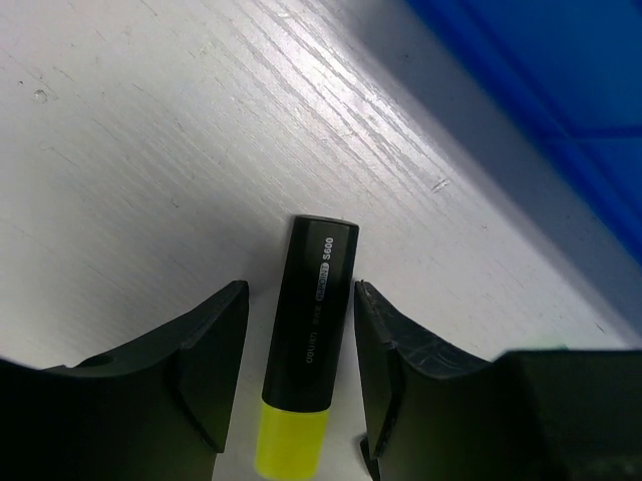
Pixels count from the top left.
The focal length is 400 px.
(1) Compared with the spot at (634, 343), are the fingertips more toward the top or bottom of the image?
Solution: Top
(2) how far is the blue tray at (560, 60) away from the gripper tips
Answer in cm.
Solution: Roughly 10.8 centimeters
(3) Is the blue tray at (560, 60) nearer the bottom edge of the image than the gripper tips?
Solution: No
